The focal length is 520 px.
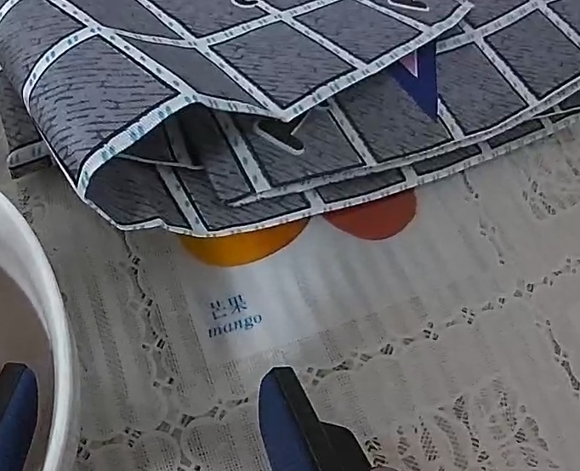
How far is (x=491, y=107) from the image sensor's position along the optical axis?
18.5cm

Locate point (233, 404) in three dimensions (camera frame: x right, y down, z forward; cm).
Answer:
(-1.4, 4.7, 14.0)

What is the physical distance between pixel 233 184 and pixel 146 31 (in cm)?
5.7

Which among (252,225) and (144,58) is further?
(252,225)

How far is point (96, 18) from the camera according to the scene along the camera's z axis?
138 millimetres

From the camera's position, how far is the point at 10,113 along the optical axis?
0.509ft

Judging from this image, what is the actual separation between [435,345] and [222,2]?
0.462 feet

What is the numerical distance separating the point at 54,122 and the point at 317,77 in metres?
0.083

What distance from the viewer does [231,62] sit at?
0.161 metres

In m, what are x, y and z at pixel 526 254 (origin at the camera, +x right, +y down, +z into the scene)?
(0.086, 0.006, 0.175)

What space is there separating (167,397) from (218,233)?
4.8 centimetres

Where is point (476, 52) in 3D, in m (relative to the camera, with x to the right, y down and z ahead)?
(0.079, -0.071, 0.194)

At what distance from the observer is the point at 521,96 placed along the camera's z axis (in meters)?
0.185

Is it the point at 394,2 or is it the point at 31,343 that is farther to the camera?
the point at 394,2

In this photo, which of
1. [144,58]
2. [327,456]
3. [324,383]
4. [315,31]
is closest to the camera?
[327,456]

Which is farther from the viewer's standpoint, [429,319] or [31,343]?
[429,319]

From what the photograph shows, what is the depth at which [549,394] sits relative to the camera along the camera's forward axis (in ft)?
0.486

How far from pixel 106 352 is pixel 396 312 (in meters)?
0.088

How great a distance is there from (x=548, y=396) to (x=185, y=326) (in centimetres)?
11.8

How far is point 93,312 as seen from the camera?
0.149m

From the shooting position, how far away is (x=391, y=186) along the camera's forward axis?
0.565 ft

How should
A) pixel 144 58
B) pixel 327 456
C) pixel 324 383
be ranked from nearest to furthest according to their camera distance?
1. pixel 327 456
2. pixel 144 58
3. pixel 324 383

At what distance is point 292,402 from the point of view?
10.1cm
